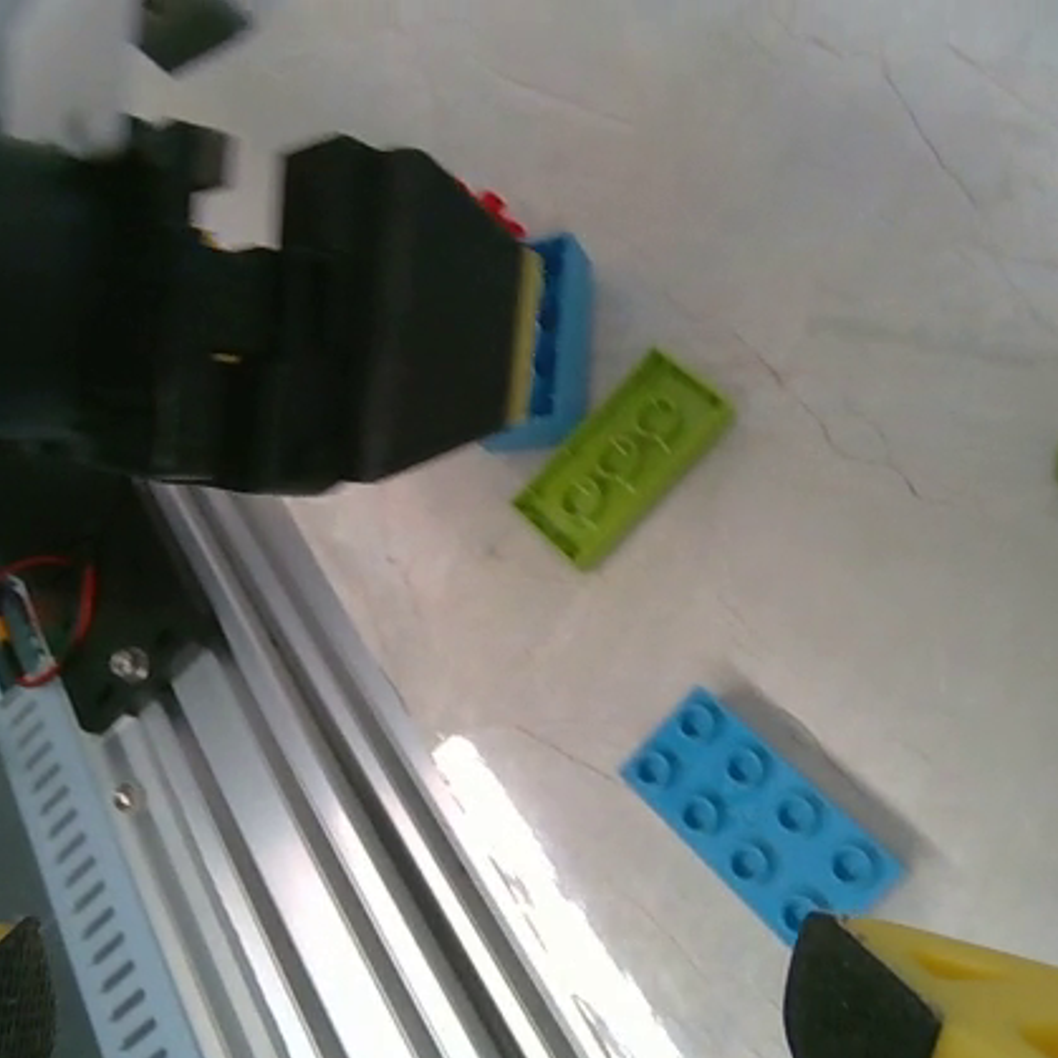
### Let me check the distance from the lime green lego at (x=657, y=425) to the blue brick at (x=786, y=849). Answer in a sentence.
The segment joining the lime green lego at (x=657, y=425) and the blue brick at (x=786, y=849) has a length of 12.4 cm.

